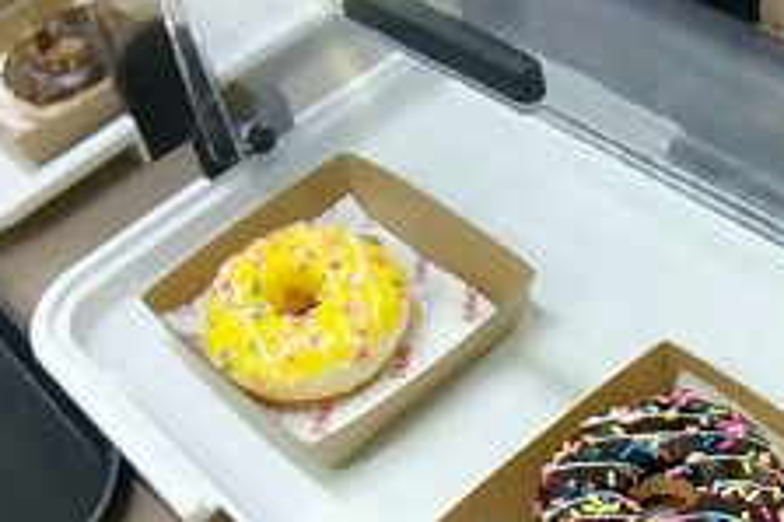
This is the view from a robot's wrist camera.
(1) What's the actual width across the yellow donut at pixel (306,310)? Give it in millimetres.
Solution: 94 millimetres.
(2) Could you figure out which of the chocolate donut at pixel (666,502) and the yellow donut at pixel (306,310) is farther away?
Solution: The yellow donut.
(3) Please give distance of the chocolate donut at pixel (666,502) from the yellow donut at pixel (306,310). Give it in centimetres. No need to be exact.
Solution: 20 centimetres.
